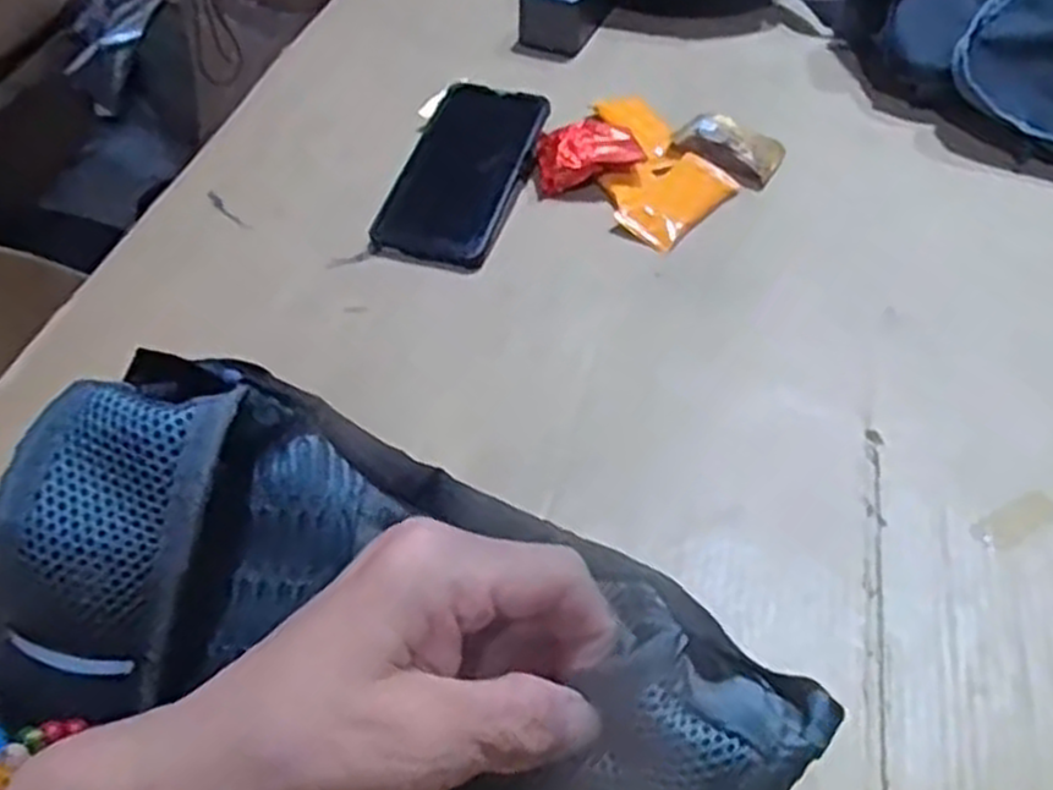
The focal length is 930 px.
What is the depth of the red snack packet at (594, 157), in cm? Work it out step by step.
Edges: (536, 185), (639, 143)
True size parallel to the image plane: about 7.9 cm
Size in the image = sqrt((639 - 536)^2 + (185 - 143)^2) = 111 px
Depth = focal length * true size / size in the image = 930 * 7.9 / 111 = 66.2 cm
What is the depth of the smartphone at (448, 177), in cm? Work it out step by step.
Edges: (504, 91), (419, 261)
True size parallel to the image plane: about 13.1 cm
Size in the image = sqrt((504 - 419)^2 + (261 - 91)^2) = 190 px
Depth = focal length * true size / size in the image = 930 * 13.1 / 190 = 64.1 cm
